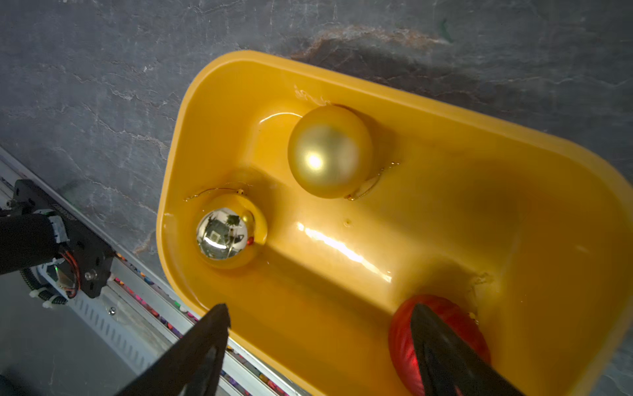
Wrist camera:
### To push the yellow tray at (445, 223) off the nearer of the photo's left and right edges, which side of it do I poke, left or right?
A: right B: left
B

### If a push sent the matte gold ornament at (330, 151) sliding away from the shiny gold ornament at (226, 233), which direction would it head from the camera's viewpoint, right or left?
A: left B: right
B

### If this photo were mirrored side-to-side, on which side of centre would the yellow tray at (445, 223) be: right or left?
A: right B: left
B

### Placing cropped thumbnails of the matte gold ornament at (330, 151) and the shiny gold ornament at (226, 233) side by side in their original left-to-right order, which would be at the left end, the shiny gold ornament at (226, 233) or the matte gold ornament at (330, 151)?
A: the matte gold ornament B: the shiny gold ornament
B

